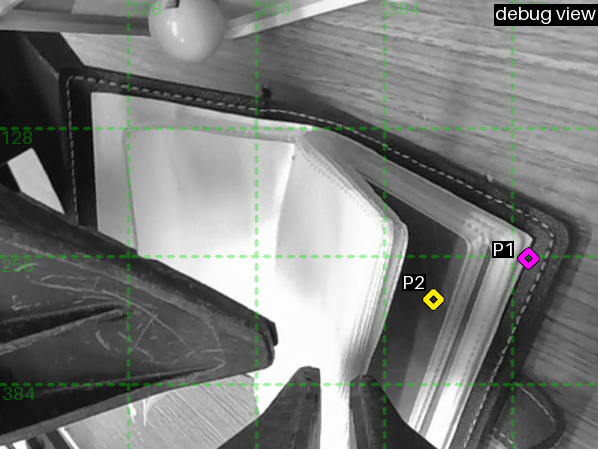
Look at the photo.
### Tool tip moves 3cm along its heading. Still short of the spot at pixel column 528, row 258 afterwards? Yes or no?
no

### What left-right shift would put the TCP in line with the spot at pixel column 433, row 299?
right by 2.5cm

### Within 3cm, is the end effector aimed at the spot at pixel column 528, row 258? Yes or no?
no

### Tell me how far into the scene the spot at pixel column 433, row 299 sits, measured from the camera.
14.9cm

